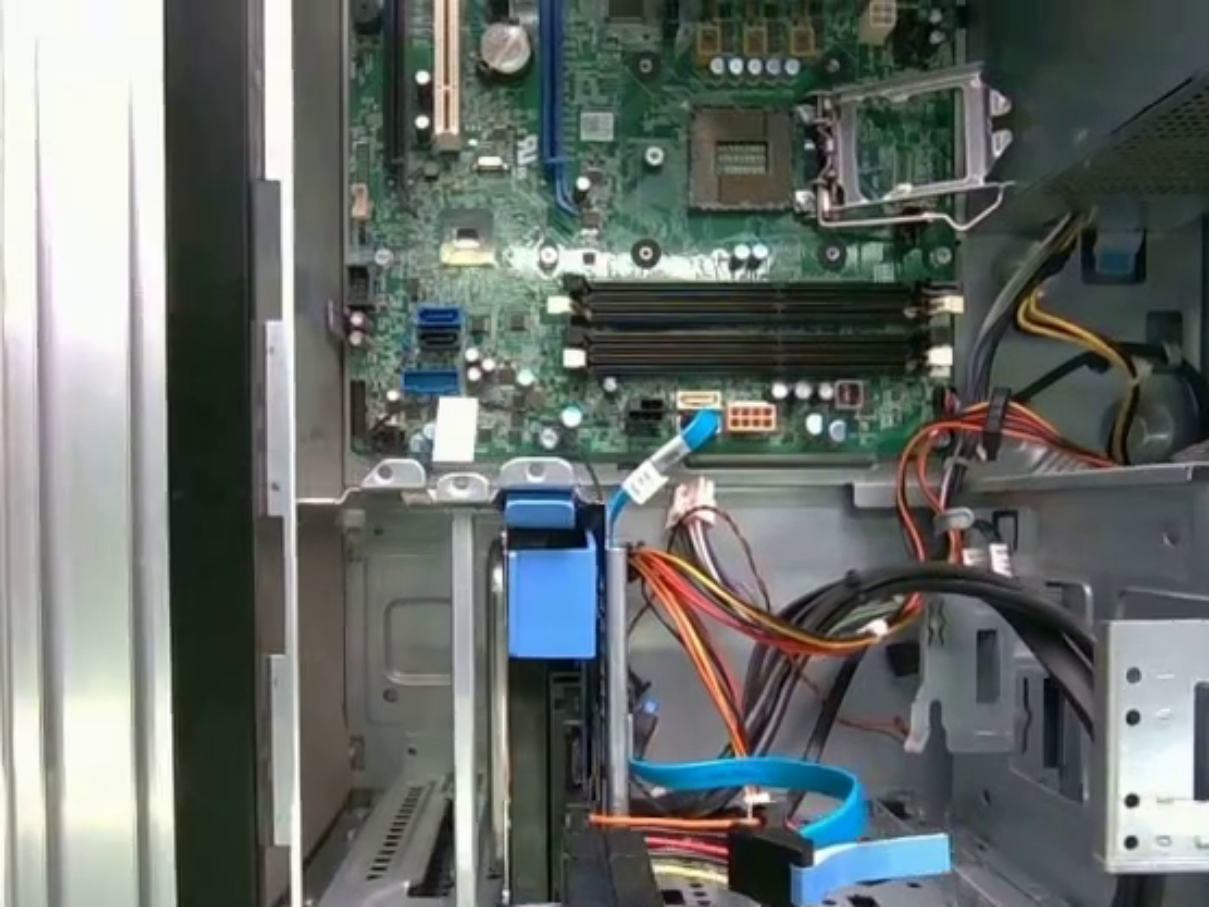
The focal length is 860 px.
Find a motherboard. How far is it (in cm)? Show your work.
Location: (594, 255)
Endpoints: (351, 230), (953, 230)
Span in pixels = 953 - 351 = 602 px
True span ≈ 24.3 cm
Depth = focal length × true span / span in pixels = 860 × 24.3 / 602 = 34.7 cm
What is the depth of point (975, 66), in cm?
32.1
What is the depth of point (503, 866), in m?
0.22
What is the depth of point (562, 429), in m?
0.35
